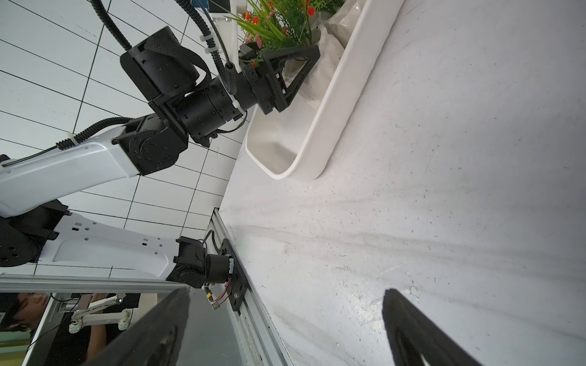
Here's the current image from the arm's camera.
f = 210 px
farther of the surface at (359, 263) and the surface at (465, 134): the surface at (359, 263)
distance camera to the surface at (318, 31): 29.2 cm
closer: the surface at (383, 125) or the surface at (59, 123): the surface at (383, 125)
the white paper-wrapped pot at (326, 54) observed depth: 28.5 cm
viewer distance to the surface at (374, 241): 24.5 cm
